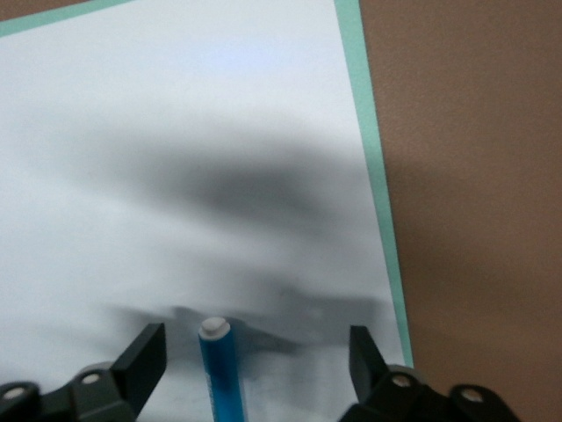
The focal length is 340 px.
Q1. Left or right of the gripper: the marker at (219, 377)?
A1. Left.

